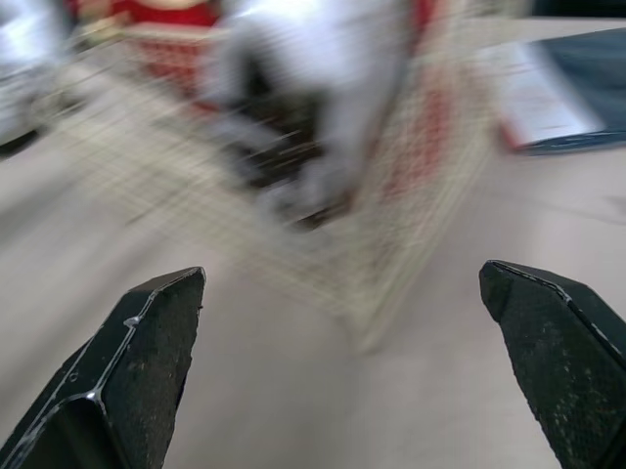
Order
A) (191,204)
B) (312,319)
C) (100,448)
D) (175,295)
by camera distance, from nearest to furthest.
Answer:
(100,448), (175,295), (312,319), (191,204)

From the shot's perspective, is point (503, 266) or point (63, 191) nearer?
point (503, 266)

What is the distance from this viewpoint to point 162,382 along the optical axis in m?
0.073

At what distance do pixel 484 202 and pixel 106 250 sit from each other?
0.309 m

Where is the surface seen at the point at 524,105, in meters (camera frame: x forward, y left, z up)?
(0.354, -0.199, 0.123)

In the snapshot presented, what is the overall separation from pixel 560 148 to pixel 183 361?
0.349 m

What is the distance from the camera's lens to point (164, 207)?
1.128 feet

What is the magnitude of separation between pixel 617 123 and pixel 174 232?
385 mm

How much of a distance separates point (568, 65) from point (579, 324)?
1.431 feet

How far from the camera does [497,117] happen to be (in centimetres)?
35.6

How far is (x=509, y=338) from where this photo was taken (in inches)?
3.55

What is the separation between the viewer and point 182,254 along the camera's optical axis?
0.302 meters

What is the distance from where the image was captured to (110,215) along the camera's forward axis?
0.349 metres

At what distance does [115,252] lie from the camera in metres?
0.316

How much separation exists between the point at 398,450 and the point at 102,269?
0.255 metres

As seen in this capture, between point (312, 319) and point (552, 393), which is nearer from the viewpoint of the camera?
point (552, 393)

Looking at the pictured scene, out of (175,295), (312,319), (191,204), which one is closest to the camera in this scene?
(175,295)

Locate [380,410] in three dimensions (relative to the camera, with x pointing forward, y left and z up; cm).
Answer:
(20.0, -3.6, -9.2)

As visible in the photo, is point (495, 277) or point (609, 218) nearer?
point (495, 277)

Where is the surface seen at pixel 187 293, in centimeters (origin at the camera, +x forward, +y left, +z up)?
(9.0, 2.9, -1.4)

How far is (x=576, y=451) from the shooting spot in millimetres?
66

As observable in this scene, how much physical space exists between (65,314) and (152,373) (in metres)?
0.260

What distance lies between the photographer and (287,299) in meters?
0.257
